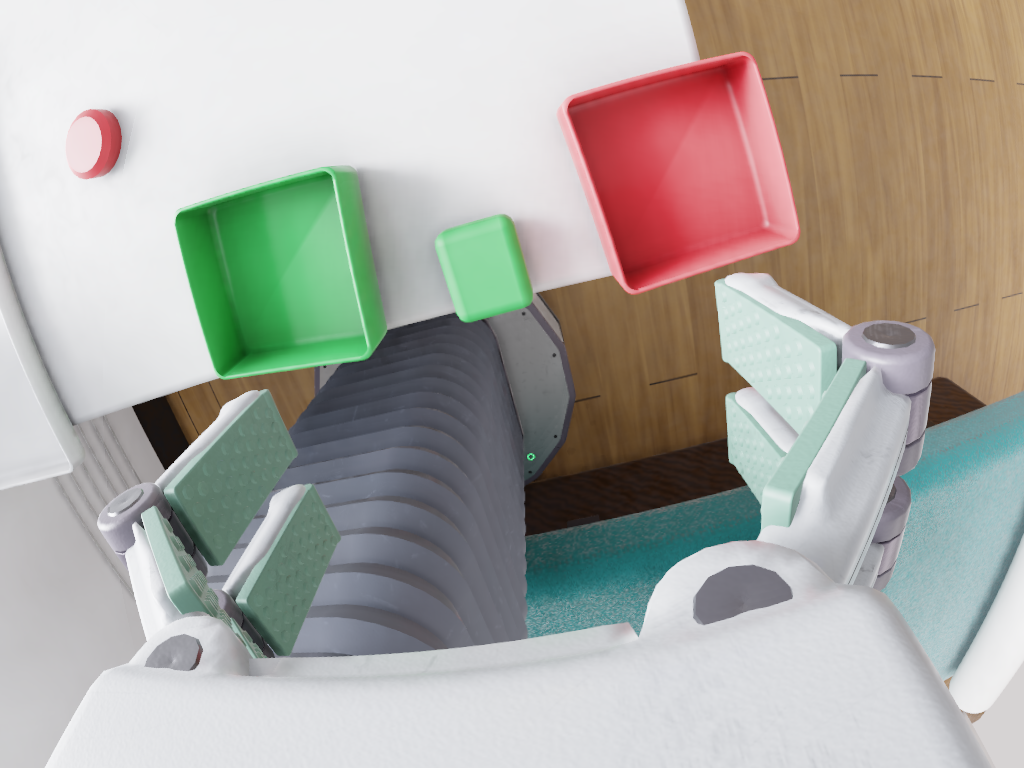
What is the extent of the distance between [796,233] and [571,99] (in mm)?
157

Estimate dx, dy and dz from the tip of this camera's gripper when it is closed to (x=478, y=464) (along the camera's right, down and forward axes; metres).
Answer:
(-0.040, 0.090, 0.516)

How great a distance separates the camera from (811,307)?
0.281ft

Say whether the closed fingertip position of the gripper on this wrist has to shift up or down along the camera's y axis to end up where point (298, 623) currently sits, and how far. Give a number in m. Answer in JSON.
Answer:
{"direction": "down", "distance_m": 0.048}

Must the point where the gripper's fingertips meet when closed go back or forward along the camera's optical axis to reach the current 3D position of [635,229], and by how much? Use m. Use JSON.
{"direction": "forward", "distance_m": 0.191}

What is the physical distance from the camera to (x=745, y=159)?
0.297m

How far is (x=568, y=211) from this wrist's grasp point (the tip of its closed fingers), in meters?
0.228

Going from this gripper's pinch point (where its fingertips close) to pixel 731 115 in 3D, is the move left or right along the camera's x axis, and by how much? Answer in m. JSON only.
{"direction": "right", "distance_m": 0.144}

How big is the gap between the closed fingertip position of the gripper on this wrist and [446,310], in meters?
0.231

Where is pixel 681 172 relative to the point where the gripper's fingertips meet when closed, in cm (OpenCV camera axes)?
(11.0, -14.6, 17.4)

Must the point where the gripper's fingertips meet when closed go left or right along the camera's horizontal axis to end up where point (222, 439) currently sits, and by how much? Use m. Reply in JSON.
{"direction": "left", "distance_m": 0.062}

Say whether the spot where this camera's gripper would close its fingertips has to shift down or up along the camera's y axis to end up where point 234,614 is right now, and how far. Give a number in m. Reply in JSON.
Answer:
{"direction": "down", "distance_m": 0.039}

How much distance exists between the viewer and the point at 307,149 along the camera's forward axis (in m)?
0.300

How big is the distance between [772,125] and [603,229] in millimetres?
122

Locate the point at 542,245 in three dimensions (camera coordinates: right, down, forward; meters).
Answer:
(0.020, -0.089, 0.328)

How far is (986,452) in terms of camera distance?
78.4 centimetres

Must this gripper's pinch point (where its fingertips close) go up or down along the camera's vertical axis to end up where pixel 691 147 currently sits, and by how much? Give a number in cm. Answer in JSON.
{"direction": "up", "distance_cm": 16.2}

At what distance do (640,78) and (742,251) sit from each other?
120 millimetres

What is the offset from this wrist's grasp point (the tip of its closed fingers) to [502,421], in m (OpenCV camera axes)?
(-0.015, 0.054, 0.773)

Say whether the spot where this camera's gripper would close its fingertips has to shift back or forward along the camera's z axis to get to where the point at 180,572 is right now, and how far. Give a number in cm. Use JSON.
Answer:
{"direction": "back", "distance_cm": 7.0}
